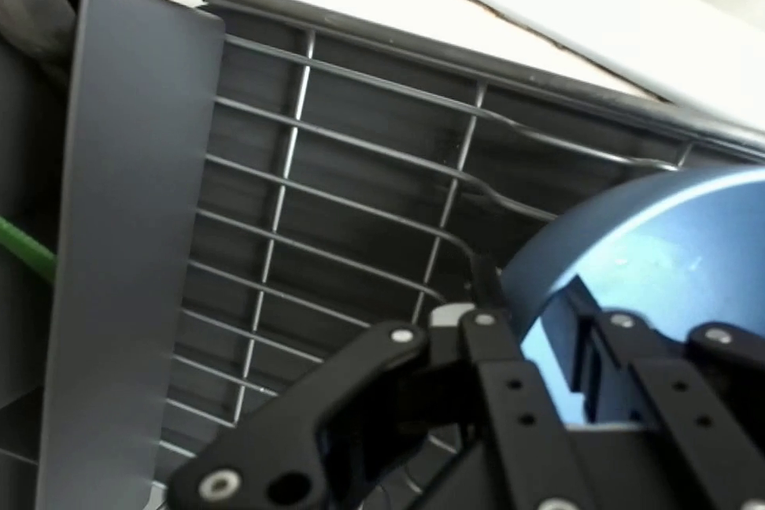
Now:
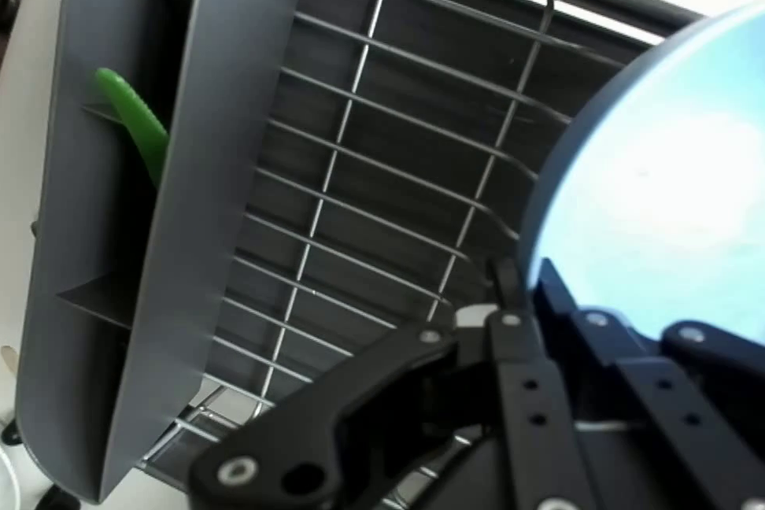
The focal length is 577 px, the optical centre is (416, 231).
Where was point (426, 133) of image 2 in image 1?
[366, 216]
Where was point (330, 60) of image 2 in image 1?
[255, 145]
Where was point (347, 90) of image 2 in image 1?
[278, 176]
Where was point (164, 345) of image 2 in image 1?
[87, 473]
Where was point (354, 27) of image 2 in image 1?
[278, 109]
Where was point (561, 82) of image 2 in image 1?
[503, 156]
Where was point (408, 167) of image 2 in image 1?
[350, 253]
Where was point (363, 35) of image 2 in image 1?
[289, 118]
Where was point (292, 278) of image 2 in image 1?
[238, 375]
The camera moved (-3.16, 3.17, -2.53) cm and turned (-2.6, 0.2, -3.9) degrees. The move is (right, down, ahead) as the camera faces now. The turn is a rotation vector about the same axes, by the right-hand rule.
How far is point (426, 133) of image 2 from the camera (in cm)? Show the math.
In image 1: (366, 216)
Lens distortion: small
Without the rotation = (366, 216) rotated by (2.6, -0.2, 3.9) degrees = (366, 186)
Shift in x = 366 - 426 = -60 px
Pixels from centre = 366 - 416 = -50 px
Depth = (focal length × move right - pixels from centre × move ahead) / shift = (577 × (-3.16) - (-50) × (-2.53)) / (-60) = (-1823.32 - 126.5) / (-60) = -1949.82 / (-60) = 32.5 cm
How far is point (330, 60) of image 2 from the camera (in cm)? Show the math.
In image 1: (255, 145)
Lens distortion: small
Without the rotation = (255, 145) rotated by (2.6, -0.2, 3.9) degrees = (259, 107)
Shift in x = 259 - 330 = -71 px
Pixels from centre = 259 - 416 = -157 px
Depth = (focal length × move right - pixels from centre × move ahead) / shift = (577 × (-3.16) - (-157) × (-2.53)) / (-71) = (-1823.32 - 397.21) / (-71) = -2220.53 / (-71) = 31.3 cm
